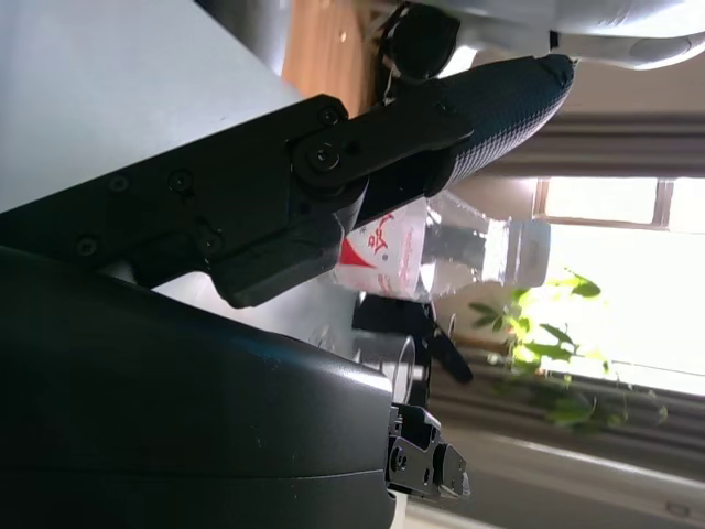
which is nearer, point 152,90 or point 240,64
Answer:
Point 152,90 sits closer.
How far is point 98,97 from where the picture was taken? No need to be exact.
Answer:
The camera is 17 cm from point 98,97.
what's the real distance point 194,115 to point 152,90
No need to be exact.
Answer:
Estimated: 3 cm.
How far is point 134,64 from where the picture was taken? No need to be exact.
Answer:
Depth: 18 cm.
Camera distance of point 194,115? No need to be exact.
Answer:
Roughly 22 cm from the viewpoint.
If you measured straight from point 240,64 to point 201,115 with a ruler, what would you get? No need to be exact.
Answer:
Approximately 5 cm.
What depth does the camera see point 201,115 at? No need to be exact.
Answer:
Maybe 22 cm.
